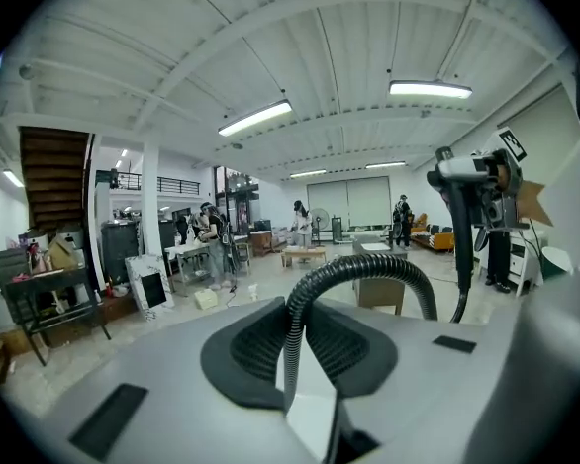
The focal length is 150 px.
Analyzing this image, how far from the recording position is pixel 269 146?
3176mm

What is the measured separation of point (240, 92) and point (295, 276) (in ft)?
10.38

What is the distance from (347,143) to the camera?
3.17m

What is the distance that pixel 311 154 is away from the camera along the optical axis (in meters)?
3.78

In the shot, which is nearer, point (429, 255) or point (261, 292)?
point (261, 292)

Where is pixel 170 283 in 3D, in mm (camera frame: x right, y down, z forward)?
(-2119, 931, 2176)

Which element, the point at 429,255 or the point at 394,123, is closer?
the point at 394,123

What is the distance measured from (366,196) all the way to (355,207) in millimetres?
553

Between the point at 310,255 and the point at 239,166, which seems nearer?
the point at 310,255

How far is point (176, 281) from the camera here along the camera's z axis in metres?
2.23

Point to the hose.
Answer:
[296,321]

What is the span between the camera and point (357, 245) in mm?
1804

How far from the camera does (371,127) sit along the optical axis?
2374mm

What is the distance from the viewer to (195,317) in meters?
1.58

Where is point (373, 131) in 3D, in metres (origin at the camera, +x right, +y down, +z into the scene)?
(1.758, -2.114, 2.512)

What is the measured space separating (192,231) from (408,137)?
513.7 cm

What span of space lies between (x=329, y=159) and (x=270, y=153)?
1.69 meters

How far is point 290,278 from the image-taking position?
9.224 ft
